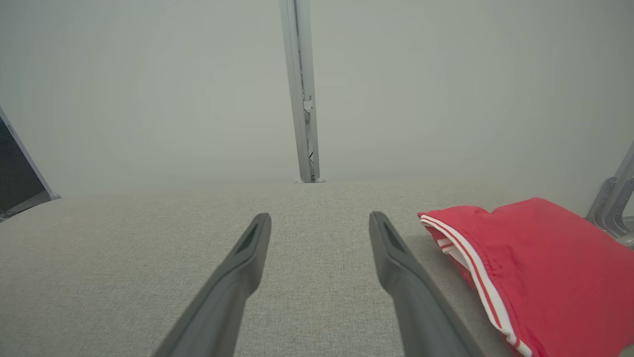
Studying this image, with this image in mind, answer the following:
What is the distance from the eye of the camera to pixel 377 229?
9.6 cm

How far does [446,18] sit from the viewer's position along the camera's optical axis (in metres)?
0.633

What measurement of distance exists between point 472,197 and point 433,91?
1.462ft

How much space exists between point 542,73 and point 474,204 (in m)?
0.588

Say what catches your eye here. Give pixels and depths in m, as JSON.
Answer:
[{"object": "garment", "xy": [540, 257], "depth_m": 0.229}]

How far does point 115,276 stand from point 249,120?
582 mm

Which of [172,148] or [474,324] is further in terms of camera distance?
[172,148]

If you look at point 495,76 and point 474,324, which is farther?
point 495,76

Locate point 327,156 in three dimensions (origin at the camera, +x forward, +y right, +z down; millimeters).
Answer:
(831, 35, -134)

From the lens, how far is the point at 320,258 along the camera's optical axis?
1.008 ft

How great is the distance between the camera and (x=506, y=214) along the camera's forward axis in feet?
0.956

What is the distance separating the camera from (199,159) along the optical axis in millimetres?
841

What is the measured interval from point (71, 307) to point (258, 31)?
2.376 ft

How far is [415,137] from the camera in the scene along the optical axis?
776 mm

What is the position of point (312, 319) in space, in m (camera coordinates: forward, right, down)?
(0.239, -0.004, 0.122)

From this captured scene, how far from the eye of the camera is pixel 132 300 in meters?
0.282

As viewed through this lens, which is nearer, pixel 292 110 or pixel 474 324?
pixel 474 324

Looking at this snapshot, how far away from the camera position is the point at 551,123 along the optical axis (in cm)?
70.9
